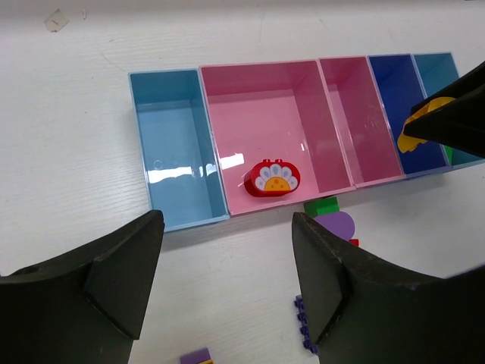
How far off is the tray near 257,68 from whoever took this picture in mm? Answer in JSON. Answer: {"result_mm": 352}
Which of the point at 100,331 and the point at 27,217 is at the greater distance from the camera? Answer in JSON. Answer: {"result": "point at 27,217"}
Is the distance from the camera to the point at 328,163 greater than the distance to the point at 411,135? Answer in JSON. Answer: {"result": true}
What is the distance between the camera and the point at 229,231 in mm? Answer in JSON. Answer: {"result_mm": 368}
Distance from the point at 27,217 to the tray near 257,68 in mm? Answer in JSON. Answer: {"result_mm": 307}
